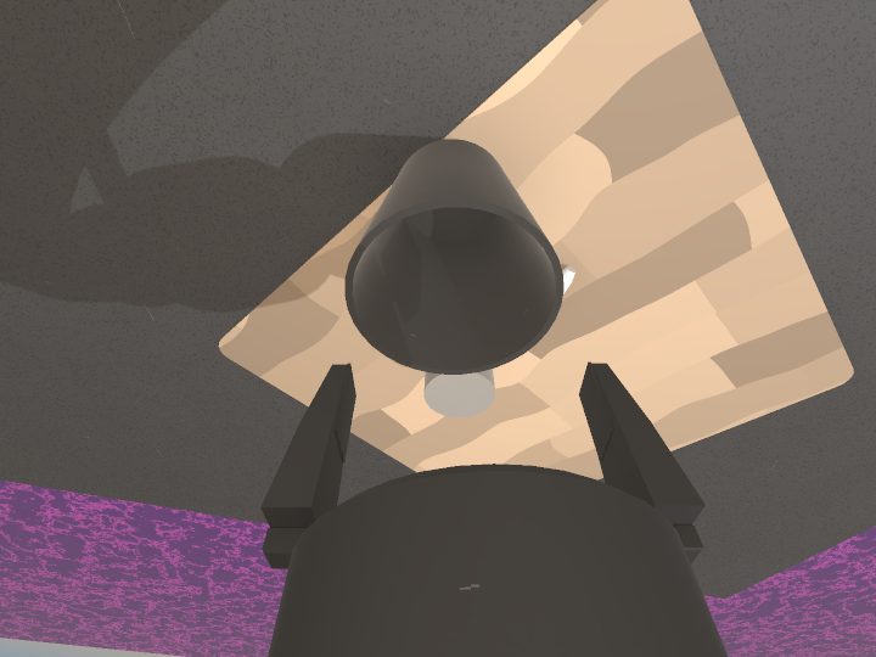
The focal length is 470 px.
Query: I need to center on the spot at pixel (364,403). Shift left or right?
Result: Left
Query: How far must the end effector move forward until its tips are level with the cup?
Result: 108 millimeters
Query: How far are the fingers' ends from the spot at pixel (139,278)?
Result: 246 millimeters
Query: Operator check: the spot at pixel (852,271) left or right of TCP?
Result: Right
Query: What's the approach-axis offset to the spot at pixel (852,271) from the fingertips?
Result: 132 millimeters
